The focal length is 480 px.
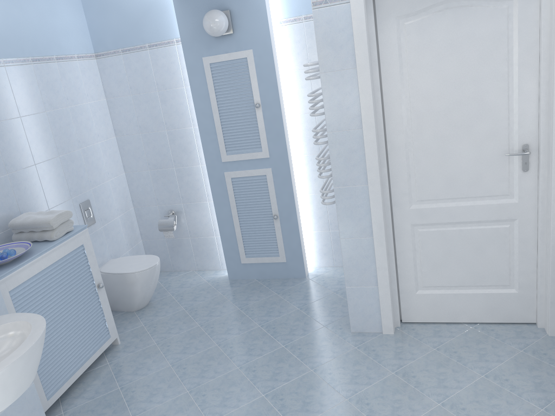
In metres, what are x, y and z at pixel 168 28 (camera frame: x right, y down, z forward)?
(-0.87, -1.43, 3.83)

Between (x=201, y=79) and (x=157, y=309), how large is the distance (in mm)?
1864

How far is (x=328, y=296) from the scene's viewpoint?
3.68 meters

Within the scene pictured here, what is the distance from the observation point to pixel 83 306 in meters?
3.15

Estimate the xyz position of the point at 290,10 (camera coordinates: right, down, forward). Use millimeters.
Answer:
(98, -1462, 3558)

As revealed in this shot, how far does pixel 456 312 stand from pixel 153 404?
193 cm

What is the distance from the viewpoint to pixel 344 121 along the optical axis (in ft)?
8.95

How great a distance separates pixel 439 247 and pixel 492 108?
870 mm

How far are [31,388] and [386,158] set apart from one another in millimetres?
2335

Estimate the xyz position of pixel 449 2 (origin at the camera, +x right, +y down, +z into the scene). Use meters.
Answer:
(0.90, -1.07, 2.51)

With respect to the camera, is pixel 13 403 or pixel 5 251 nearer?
pixel 13 403

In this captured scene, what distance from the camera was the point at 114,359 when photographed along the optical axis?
3.29 meters

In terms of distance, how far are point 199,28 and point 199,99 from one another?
0.52 metres

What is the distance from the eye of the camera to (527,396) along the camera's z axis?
7.89 feet

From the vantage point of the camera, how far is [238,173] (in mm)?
3868

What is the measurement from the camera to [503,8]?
8.05 feet

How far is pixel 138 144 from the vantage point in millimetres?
4243

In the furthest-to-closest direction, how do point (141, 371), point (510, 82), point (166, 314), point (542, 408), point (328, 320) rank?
point (166, 314)
point (328, 320)
point (141, 371)
point (510, 82)
point (542, 408)

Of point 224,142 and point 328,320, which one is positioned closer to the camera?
point 328,320

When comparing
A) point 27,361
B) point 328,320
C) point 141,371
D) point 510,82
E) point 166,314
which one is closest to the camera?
point 27,361

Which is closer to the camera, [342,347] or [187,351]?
[342,347]

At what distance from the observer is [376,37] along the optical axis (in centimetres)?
267

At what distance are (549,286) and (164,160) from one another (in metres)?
3.07
